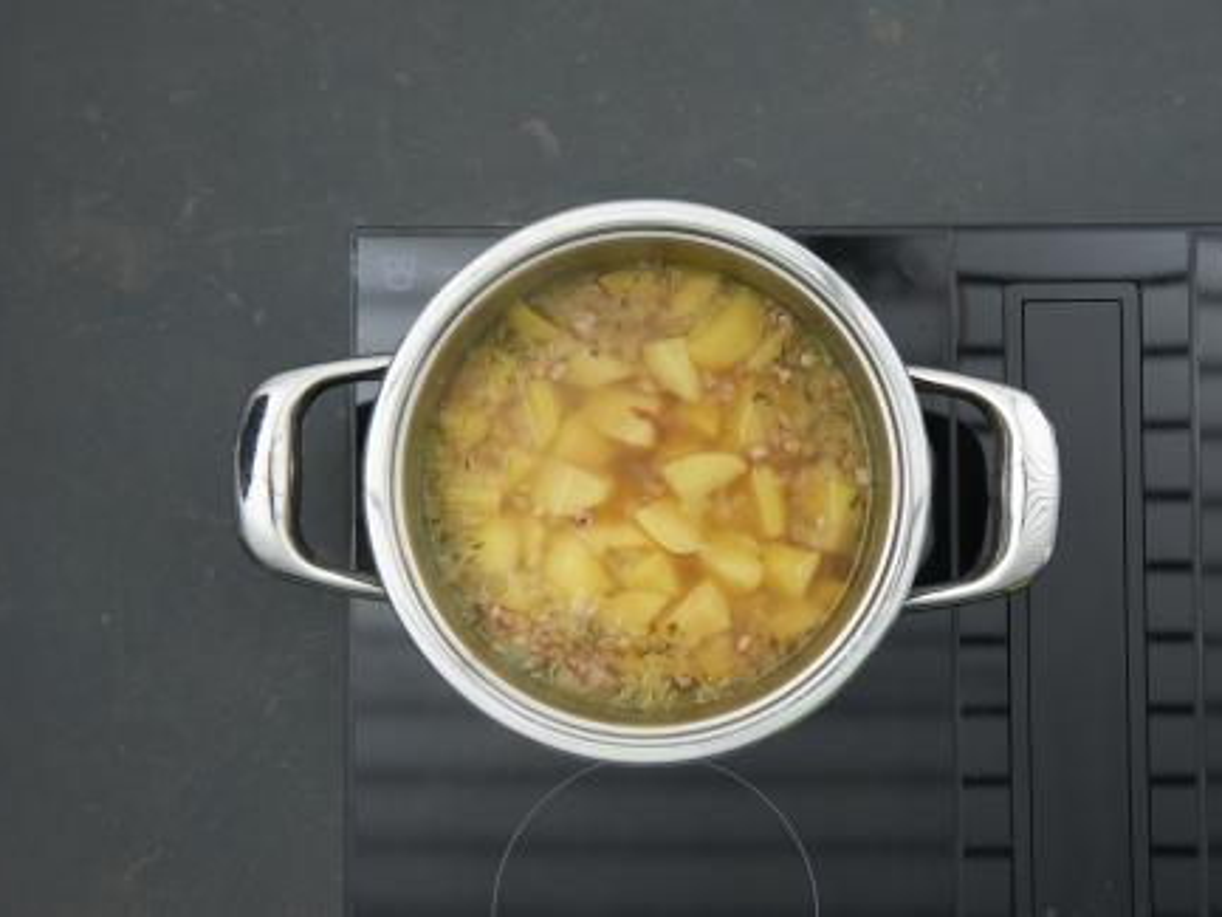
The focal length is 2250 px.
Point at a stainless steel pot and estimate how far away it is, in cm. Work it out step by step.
Location: (622, 246)
Edge pixels: (238, 461), (1056, 483)
Span in pixels = √((1056 − 238)² + (483 − 461)²) = 818 px
True span ≈ 37.3 cm
Distance from the camera = focal length × true span ÷ span in pixels = 2250 × 37.3 ÷ 818 = 102.6 cm
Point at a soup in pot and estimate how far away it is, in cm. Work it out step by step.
Location: (647, 489)
Edge pixels: (517, 670), (777, 303)
Span in pixels = √((777 − 517)² + (670 − 303)²) = 450 px
True span ≈ 21.3 cm
Distance from the camera = focal length × true span ÷ span in pixels = 2250 × 21.3 ÷ 450 = 106.5 cm
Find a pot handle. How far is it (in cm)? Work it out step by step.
Location: (1017, 486)
Edge pixels: (1003, 387), (1006, 591)
Span in pixels = √((1006 − 1003)² + (591 − 387)²) = 204 px
True span ≈ 9.3 cm
Distance from the camera = focal length × true span ÷ span in pixels = 2250 × 9.3 ÷ 204 = 102.6 cm
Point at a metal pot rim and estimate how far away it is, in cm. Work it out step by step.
Location: (893, 483)
Edge pixels: (368, 517), (927, 461)
Span in pixels = √((927 − 368)² + (517 − 461)²) = 562 px
True span ≈ 25.4 cm
Distance from the camera = focal length × true span ÷ span in pixels = 2250 × 25.4 ÷ 562 = 101.7 cm
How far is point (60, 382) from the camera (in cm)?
128.9
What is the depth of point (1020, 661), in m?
1.151
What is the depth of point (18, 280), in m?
1.293
